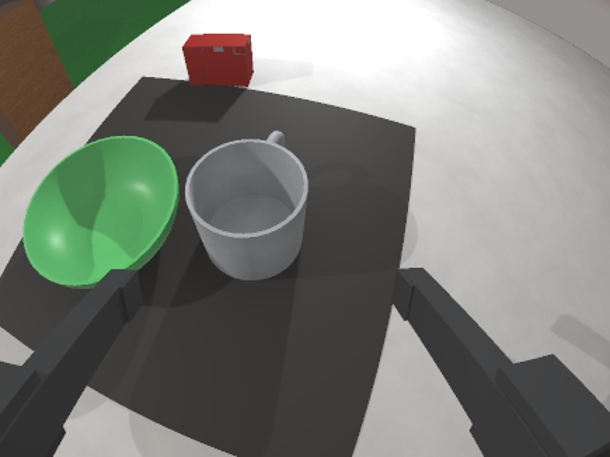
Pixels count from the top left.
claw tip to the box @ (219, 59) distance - 14 inches
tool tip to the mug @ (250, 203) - 8 inches
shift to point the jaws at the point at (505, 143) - Right by 13 inches, up by 3 inches
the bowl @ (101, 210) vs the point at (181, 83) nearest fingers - The bowl @ (101, 210)
